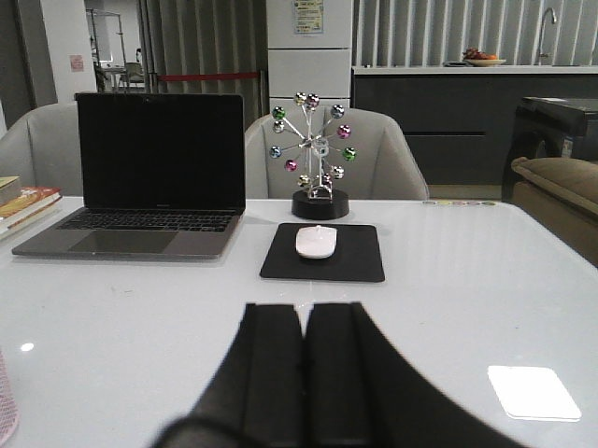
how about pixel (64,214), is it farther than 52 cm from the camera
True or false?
true
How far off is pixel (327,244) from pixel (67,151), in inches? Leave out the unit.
34.6
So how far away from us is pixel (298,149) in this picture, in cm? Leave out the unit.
101.0
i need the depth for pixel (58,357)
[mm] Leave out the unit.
448
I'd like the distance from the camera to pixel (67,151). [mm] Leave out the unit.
1212
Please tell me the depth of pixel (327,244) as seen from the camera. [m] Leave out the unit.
0.647
